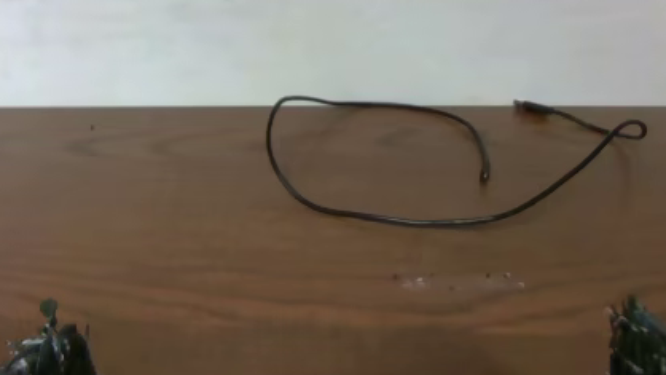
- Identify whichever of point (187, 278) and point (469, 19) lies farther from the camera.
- Point (469, 19)
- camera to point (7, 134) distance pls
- 23 inches
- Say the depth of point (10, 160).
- 21 inches
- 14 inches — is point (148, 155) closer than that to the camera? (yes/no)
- No
